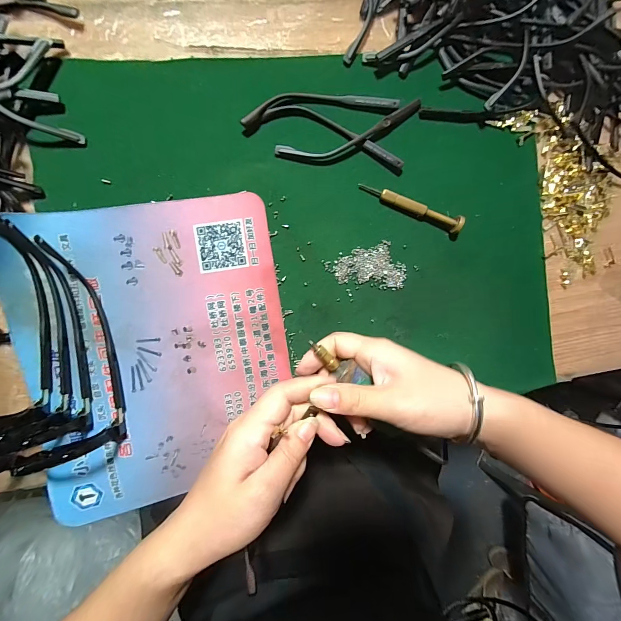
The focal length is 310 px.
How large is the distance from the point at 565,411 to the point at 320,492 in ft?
2.30

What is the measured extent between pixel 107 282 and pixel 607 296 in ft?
1.48

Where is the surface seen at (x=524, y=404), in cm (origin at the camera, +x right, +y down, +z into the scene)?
(13.9, 6.1, 19.9)

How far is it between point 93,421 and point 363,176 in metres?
0.30

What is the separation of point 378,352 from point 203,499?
0.14 m

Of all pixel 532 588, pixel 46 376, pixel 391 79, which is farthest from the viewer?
pixel 532 588

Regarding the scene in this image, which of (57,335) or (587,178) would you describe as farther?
(587,178)

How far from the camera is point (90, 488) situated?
0.792 feet

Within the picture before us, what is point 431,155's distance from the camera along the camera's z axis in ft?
0.89

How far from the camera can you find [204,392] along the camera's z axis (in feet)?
0.82

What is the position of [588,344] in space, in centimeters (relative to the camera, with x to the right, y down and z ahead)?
(27.0, 3.3, 29.9)

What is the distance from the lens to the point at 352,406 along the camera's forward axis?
7.65 inches

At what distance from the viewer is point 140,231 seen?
0.24 meters

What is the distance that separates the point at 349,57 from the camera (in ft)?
0.83

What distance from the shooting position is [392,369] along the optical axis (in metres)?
0.21

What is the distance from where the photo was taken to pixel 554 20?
10.06 inches

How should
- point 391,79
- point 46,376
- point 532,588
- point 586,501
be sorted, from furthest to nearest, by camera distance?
point 532,588 → point 391,79 → point 46,376 → point 586,501

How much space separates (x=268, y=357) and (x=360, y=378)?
0.263 ft

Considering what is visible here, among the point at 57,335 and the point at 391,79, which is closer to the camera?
the point at 57,335

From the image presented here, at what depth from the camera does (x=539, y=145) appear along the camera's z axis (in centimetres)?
28.3

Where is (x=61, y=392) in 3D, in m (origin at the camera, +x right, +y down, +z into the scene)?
(-0.189, 0.062, 0.233)

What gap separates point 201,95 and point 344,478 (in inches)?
15.31

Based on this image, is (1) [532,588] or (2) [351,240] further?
(1) [532,588]
